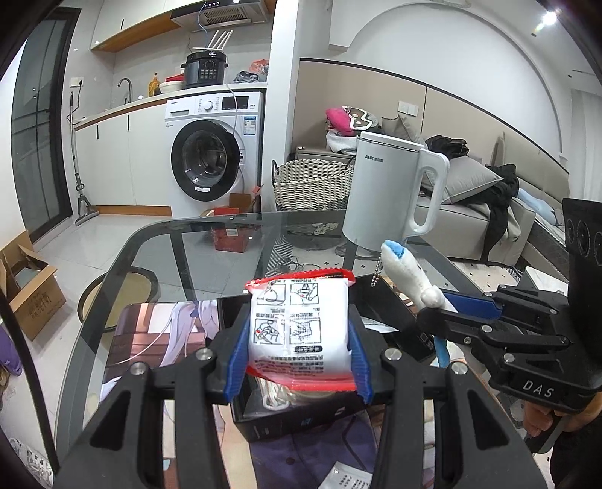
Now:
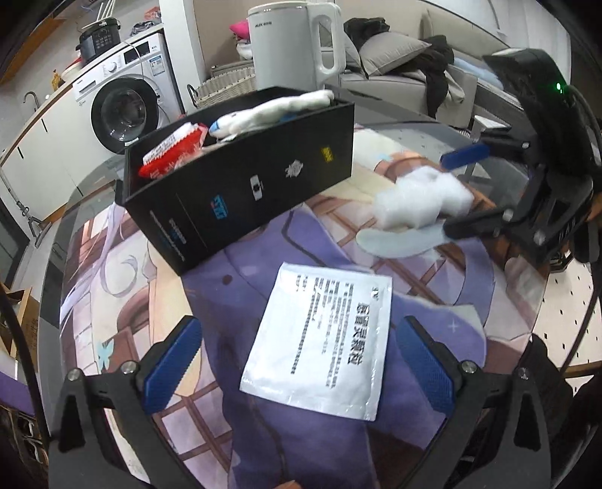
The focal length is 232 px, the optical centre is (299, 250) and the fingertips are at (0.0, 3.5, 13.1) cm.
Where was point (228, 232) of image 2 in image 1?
[302, 428]
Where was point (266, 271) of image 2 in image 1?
[323, 464]
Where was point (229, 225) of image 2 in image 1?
[306, 426]
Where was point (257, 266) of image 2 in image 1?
[317, 458]
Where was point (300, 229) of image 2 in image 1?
[356, 434]
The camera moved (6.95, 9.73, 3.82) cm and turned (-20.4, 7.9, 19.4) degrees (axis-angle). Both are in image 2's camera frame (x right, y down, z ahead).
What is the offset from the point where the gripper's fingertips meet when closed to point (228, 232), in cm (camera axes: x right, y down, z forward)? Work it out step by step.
Same point in image 1: (302, 428)
Lens distortion: too large to triangulate
Estimated depth: about 16.2 cm
Right of the camera = (x - centre x) * depth / focal length = (228 - 299) * 16.2 / 232 = -5.0 cm
Down from the camera = (y - centre y) * depth / focal length = (232 - 250) * 16.2 / 232 = -1.3 cm
From the fingertips = (right, down, depth) - fingertips = (-5.0, -1.3, 16.2) - (0.0, 3.5, 13.1) = (-5.0, -4.8, 3.1) cm
Is that point where the fingertips would close? no
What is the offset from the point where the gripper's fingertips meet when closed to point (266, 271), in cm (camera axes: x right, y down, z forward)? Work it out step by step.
Same point in image 1: (323, 464)
Lens distortion: too large to triangulate
Estimated depth: about 15.3 cm
Right of the camera = (x - centre x) * depth / focal length = (266 - 299) * 15.3 / 232 = -2.2 cm
Down from the camera = (y - centre y) * depth / focal length = (271 - 250) * 15.3 / 232 = 1.4 cm
From the fingertips = (right, down, depth) - fingertips = (-2.2, 1.4, 15.3) - (0.0, 3.5, 13.1) = (-2.2, -2.1, 2.2) cm
Is that point where the fingertips would close? no
